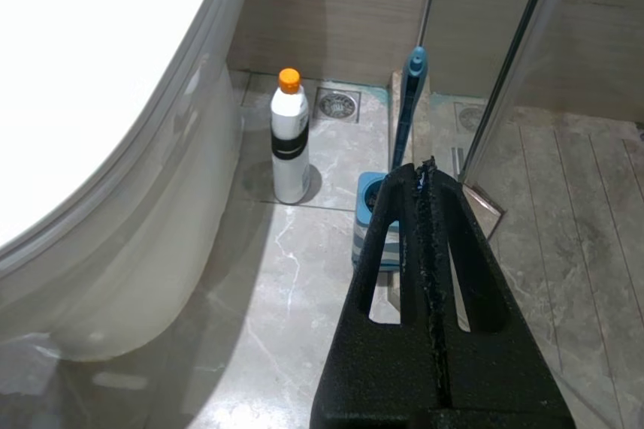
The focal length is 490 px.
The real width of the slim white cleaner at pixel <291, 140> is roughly 62 millimeters.
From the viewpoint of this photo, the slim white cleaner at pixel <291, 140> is 785 millimeters away.
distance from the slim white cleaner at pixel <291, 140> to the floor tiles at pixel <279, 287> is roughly 245 millimeters
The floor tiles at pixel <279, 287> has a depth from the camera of 814 millimeters.
